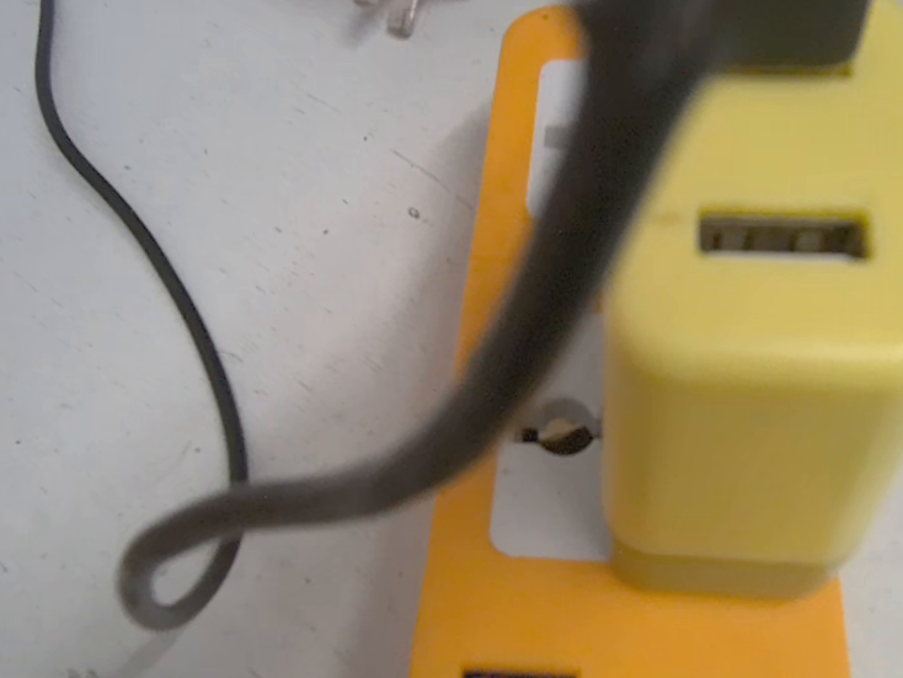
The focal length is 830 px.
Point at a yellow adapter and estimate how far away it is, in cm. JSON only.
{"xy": [783, 294], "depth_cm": 6.6}
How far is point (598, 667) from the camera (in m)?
0.09
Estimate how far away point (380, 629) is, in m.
0.12
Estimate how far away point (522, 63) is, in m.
0.14
